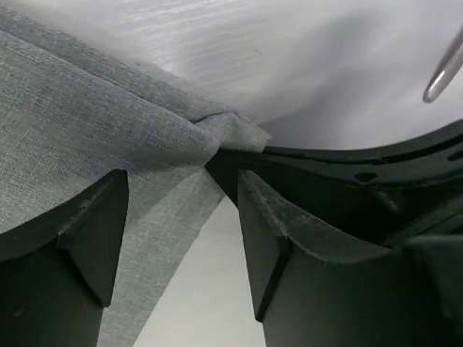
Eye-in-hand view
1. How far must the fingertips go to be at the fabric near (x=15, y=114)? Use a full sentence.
The straight-line distance between the gripper tips and the fabric near (x=15, y=114) is 7.5 centimetres.
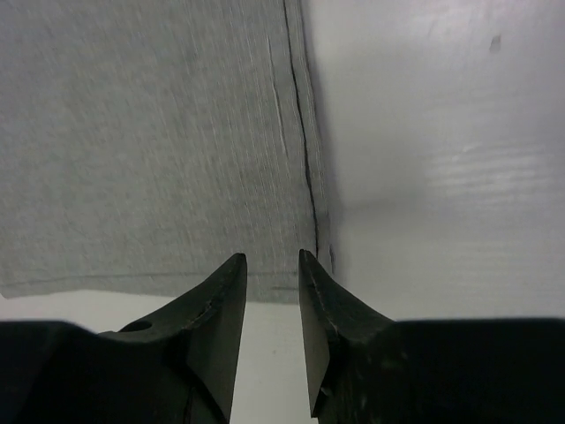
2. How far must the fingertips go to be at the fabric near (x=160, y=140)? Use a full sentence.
The straight-line distance between the gripper tips and the fabric near (x=160, y=140) is 9.0 centimetres.
